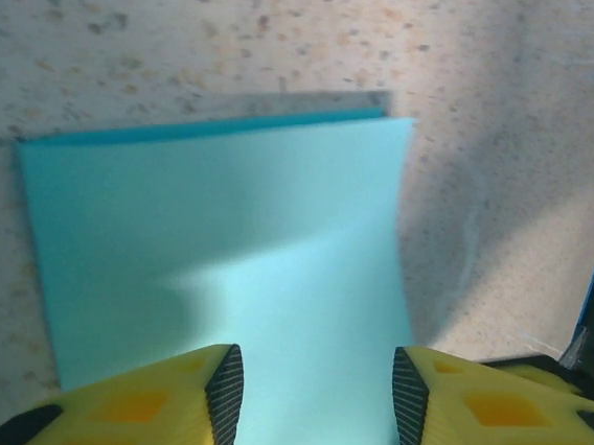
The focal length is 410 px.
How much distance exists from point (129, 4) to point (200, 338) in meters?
0.074

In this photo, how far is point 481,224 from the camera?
8.14 inches

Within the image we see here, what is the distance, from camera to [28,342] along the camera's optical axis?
3.02 inches

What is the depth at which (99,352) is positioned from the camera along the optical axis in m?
0.086

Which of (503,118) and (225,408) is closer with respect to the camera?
(225,408)

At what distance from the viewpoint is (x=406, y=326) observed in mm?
181

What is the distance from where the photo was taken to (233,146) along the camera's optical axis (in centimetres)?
9.3

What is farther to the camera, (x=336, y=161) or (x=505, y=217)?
(x=505, y=217)

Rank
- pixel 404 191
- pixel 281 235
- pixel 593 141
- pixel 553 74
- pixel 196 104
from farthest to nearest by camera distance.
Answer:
pixel 593 141, pixel 553 74, pixel 404 191, pixel 281 235, pixel 196 104

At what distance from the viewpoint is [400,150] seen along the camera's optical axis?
138 mm

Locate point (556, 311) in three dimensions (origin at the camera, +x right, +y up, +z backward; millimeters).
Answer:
(276, -95, -420)

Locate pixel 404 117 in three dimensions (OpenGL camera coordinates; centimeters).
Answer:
(3.6, 3.5, -13.4)

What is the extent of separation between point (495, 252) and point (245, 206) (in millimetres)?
185

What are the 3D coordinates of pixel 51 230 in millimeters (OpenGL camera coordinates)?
(-44, -1, -73)

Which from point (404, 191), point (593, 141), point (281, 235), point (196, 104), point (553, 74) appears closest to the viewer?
point (196, 104)

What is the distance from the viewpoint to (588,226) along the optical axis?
0.401 m

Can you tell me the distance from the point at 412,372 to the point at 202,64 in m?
0.074

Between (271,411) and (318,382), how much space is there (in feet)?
0.069

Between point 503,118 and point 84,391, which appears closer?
point 84,391

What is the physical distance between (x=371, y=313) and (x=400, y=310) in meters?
0.022

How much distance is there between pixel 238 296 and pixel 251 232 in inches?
0.68

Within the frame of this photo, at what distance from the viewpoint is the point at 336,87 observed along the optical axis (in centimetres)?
10.9

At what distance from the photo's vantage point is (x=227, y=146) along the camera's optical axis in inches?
3.64
